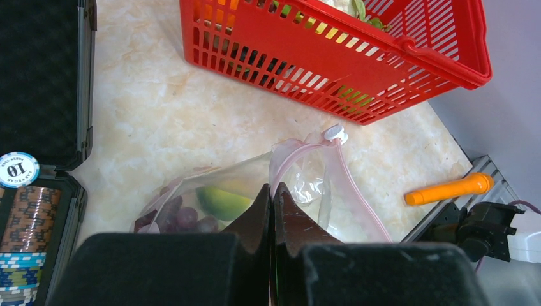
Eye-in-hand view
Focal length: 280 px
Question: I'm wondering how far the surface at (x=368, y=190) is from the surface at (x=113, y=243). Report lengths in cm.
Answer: 55.0 cm.

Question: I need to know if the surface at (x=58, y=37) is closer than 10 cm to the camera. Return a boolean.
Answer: False

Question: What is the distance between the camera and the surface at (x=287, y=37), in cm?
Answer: 37.3 cm.

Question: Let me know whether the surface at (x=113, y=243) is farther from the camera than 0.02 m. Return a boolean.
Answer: True

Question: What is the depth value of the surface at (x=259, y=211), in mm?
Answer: 103 mm.

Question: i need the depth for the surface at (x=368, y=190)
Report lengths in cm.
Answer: 54.1 cm.

